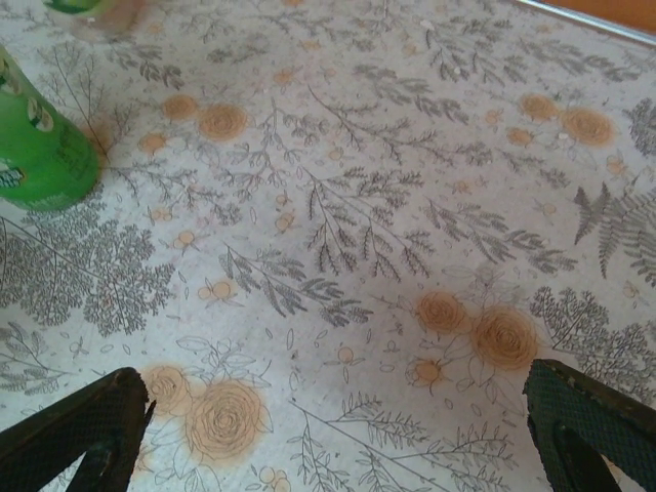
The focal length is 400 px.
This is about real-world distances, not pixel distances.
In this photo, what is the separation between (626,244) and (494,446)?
0.549ft

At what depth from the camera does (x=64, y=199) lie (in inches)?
10.68

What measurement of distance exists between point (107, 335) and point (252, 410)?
0.335 ft

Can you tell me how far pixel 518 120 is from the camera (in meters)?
0.32

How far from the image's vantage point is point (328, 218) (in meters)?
0.28

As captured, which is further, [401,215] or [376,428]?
[401,215]

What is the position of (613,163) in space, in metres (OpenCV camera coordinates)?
(0.216, -0.066, 0.300)

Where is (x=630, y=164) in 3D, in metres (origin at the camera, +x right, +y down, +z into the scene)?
(0.229, -0.065, 0.300)

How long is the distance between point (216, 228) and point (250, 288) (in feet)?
0.17

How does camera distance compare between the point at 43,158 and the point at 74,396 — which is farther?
the point at 43,158

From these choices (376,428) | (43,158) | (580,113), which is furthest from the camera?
(580,113)

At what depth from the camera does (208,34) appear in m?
0.36

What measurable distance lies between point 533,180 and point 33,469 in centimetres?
31.6

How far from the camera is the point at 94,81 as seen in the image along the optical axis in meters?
0.34

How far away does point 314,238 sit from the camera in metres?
0.27

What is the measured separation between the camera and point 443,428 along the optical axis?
0.22 m

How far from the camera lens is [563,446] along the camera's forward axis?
82 mm
